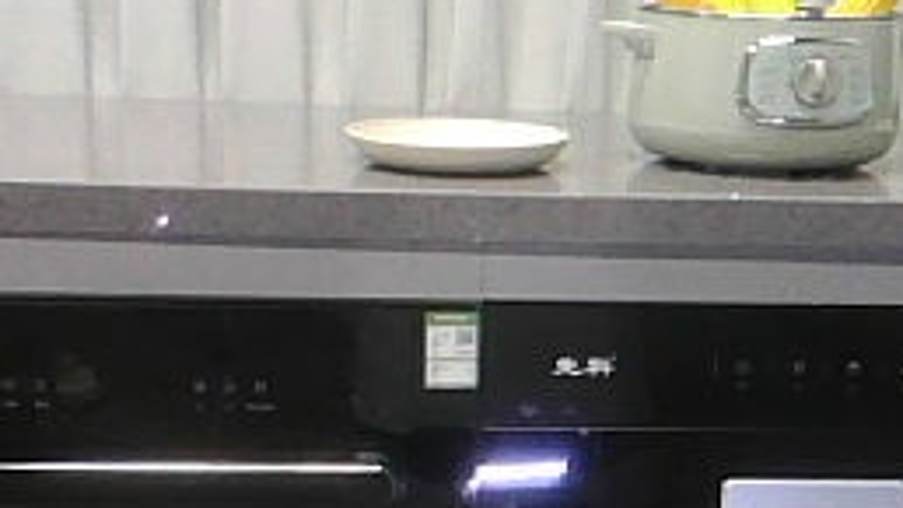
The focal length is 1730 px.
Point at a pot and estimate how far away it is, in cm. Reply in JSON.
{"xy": [743, 92], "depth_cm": 145.2}
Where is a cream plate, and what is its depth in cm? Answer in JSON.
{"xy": [414, 145], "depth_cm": 143.1}
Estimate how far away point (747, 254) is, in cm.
140.4
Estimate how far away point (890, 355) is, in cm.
144.7
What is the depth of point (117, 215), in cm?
134.7
